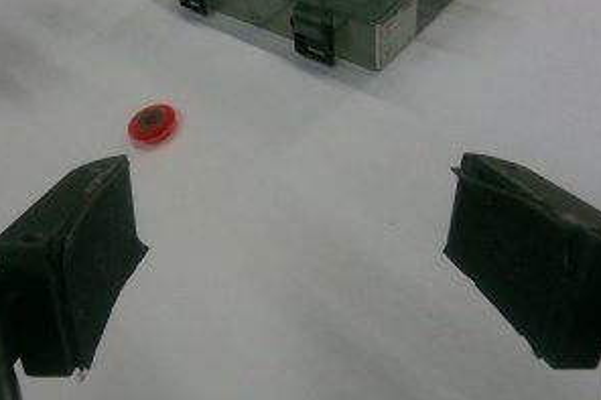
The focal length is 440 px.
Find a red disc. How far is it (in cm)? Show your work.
Pixel: (153, 124)
Endpoints: (130, 135), (175, 113)
Apparent size = √((175 - 130)² + (135 - 113)²) = 50 px
Real size ≈ 2.9 cm
Distance from the camera = focal length · real size / apparent size = 440 · 2.9 / 50 = 25.5 cm
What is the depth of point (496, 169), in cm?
8.8
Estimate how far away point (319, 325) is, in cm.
16.9
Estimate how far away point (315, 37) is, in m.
0.240
